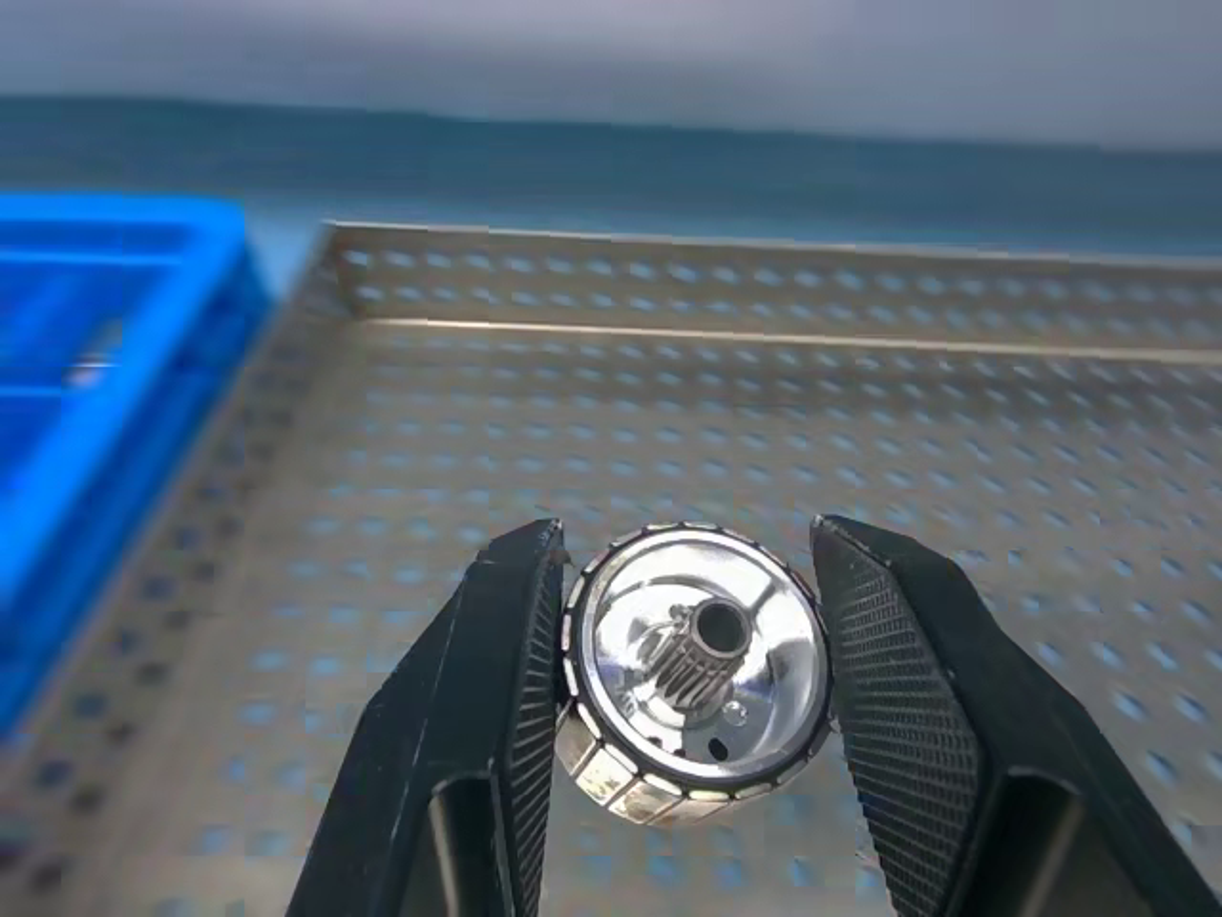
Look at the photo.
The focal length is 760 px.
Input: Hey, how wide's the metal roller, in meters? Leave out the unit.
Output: 0.032
